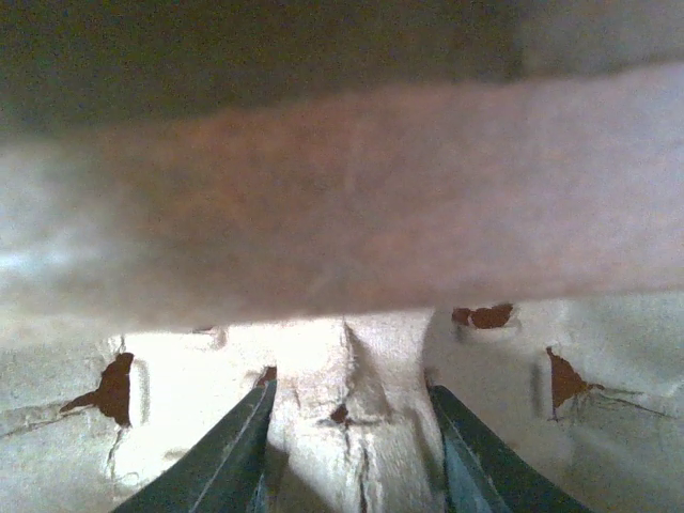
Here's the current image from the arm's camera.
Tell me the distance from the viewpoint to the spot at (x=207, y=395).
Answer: 0.115m.
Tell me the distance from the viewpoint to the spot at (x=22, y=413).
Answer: 0.112m.
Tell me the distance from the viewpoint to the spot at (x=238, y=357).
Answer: 0.113m.
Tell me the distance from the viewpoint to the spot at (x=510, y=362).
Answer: 0.117m.
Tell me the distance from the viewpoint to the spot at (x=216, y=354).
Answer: 0.112m.
